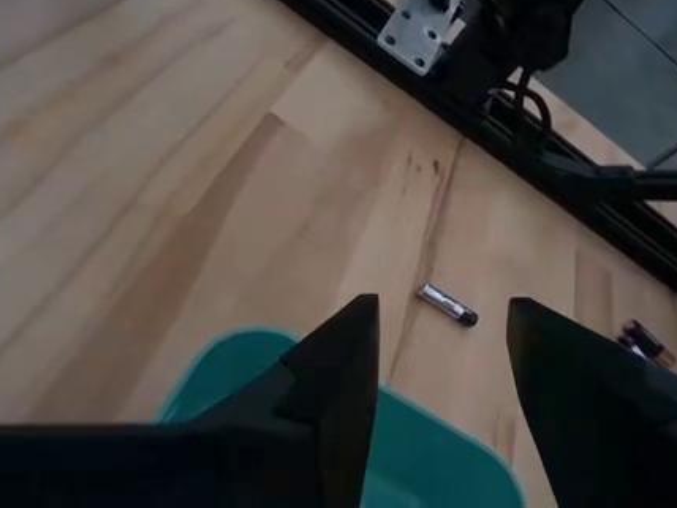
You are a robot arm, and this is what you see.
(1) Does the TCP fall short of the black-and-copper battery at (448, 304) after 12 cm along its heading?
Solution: Yep
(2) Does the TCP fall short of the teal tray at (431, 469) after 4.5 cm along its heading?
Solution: Yep
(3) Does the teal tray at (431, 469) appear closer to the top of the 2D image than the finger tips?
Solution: Nope
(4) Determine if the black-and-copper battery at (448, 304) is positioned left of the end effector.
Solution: Nope
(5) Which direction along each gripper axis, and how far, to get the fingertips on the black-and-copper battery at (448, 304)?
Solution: 2.4 cm to the right; 10.4 cm down; 19.8 cm forward
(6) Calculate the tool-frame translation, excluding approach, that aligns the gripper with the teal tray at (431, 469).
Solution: 0.7 cm to the right; 13.5 cm down
